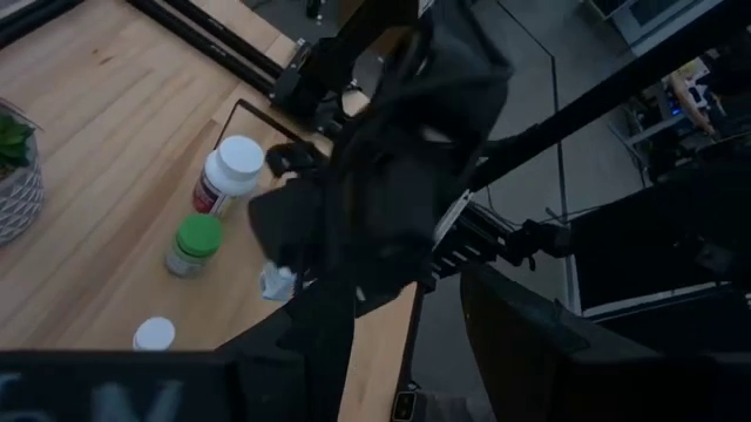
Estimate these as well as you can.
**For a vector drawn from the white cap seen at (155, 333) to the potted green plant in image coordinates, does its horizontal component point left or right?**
Left.

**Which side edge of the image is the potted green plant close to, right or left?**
Left.

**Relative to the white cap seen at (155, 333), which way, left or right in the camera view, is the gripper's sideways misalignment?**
Right.

